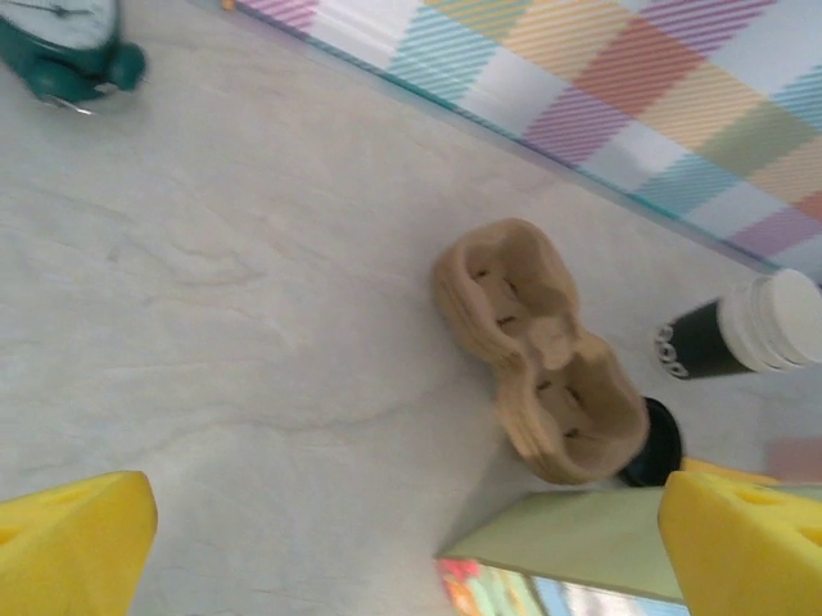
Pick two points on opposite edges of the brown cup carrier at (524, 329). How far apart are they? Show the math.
True size ≈ 21.1 cm
Edge pixels: (469, 234), (609, 476)
Size in the image = √((609 − 469)² + (476 − 234)²) = 280 px
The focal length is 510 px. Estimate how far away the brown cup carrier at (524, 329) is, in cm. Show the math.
Depth = focal length × true size ÷ size in the image = 510 × 21.1 ÷ 280 = 38.4 cm
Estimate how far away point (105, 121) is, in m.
0.389
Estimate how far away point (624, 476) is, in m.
0.468
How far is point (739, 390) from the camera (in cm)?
59.5
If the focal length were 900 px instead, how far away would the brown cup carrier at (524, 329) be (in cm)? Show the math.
Depth = focal length × true size ÷ size in the image = 900 × 21.1 ÷ 280 = 67.8 cm
